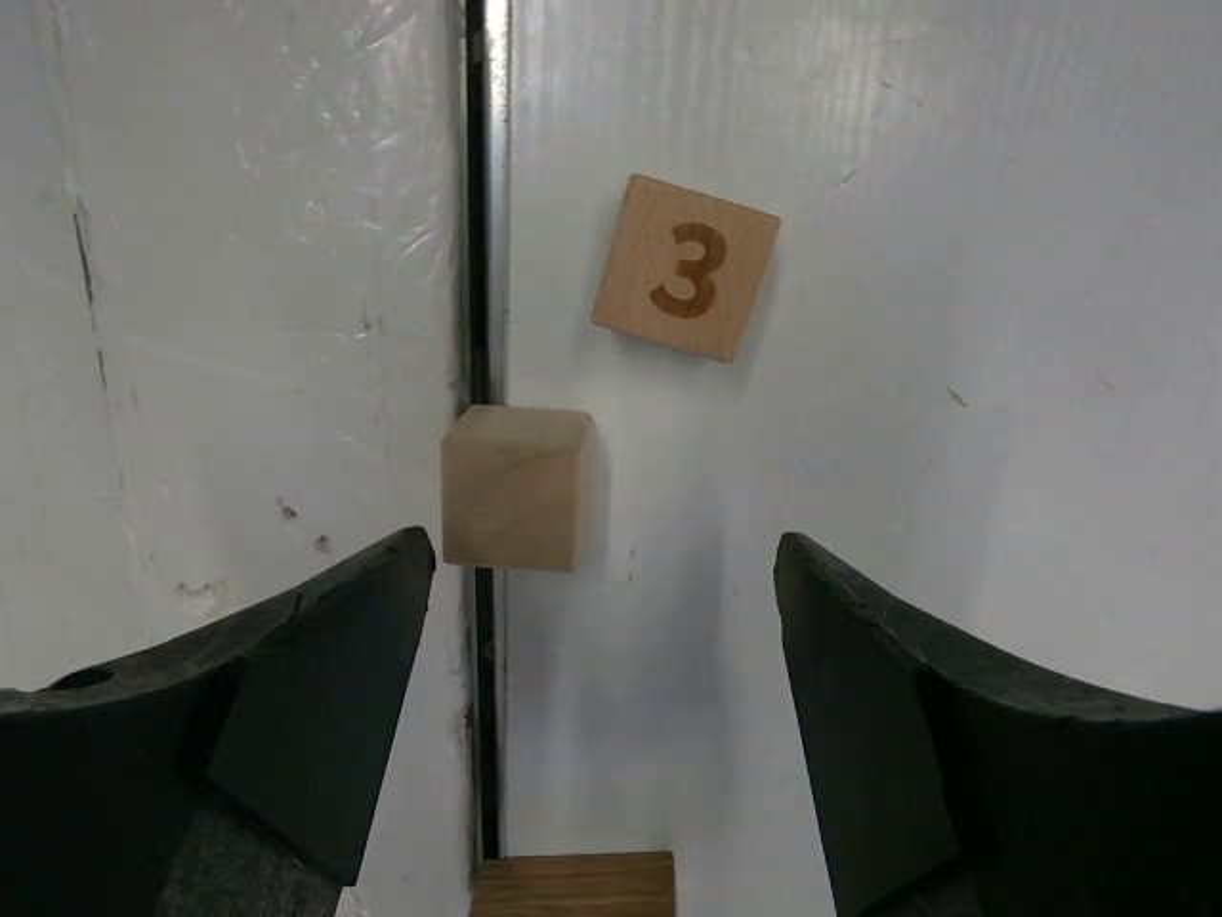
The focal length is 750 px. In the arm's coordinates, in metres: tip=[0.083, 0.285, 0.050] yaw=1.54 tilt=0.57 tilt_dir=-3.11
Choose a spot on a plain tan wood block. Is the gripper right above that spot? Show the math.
Plain tan wood block: pixel (516, 463)
Spot straight below the gripper: (613, 477)
Error right in the picture ≈ -0.018 m
Error up in the picture ≈ 0.013 m
Picture right, in the arm's axes = (cos(yaw), sin(yaw)) = (cos(1.54), sin(1.54)) = (0.031, 1.000)
Picture up, in the arm's axes = (-sin(yaw), cos(yaw)) = (-1.000, 0.031)
Move = error right × picture right + error up × picture up = -0.018 × (0.031, 1.000) + 0.013 × (-1.000, 0.031) = (-0.014, -0.018) m
New position = tip + move = (0.083, 0.285) + (-0.014, -0.018) = (0.069, 0.267) m
Length of the move = √((-0.014)² + (-0.018)²) = 0.023 m
Lined up (within 0.02 m)? 0.023 ≥ 0.02, so no
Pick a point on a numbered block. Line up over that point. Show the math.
Numbered block: pixel (690, 256)
Spot straight below the gripper: (613, 477)
Error right in the picture ≈ 0.017 m
Error up in the picture ≈ 0.056 m
Picture right, in the arm's axes = (cos(yaw), sin(yaw)) = (cos(1.54), sin(1.54)) = (0.031, 1.000)
Picture up, in the arm's axes = (-sin(yaw), cos(yaw)) = (-1.000, 0.031)
Move = error right × picture right + error up × picture up = 0.017 × (0.031, 1.000) + 0.056 × (-1.000, 0.031) = (-0.055, 0.019) m
New position = tip + move = (0.083, 0.285) + (-0.055, 0.019) = (0.028, 0.304) m
Length of the move = √((-0.055)² + 0.019²) = 0.058 m
Lined up before the move (within 0.02 m)? 0.058 ≥ 0.02, so no
